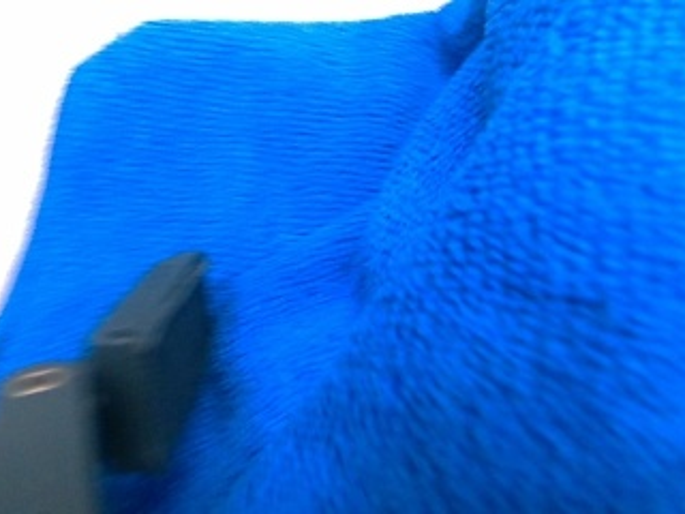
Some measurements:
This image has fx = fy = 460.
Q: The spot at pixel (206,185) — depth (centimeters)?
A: 10.8cm
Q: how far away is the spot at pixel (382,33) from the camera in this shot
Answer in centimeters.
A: 13.2cm
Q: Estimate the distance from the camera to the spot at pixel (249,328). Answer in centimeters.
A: 10.0cm
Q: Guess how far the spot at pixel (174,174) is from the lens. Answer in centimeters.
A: 10.7cm
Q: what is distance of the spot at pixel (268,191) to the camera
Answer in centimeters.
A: 10.9cm
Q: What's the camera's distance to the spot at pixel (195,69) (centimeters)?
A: 11.8cm
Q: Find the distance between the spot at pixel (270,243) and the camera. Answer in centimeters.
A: 10.6cm
